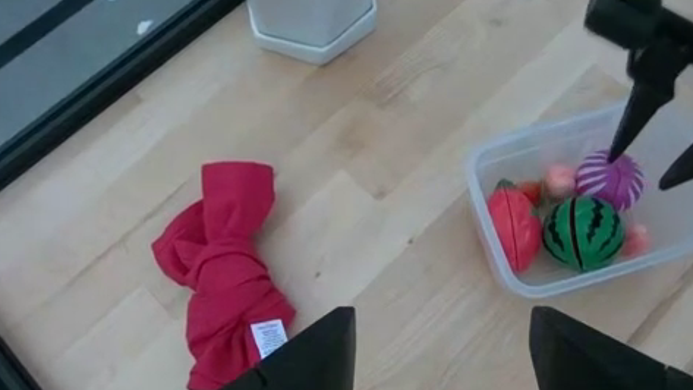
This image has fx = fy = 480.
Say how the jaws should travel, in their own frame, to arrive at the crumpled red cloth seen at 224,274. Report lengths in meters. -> 0.145 m left, 0.083 m down, 0.230 m forward
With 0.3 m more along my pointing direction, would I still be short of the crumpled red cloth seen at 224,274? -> no
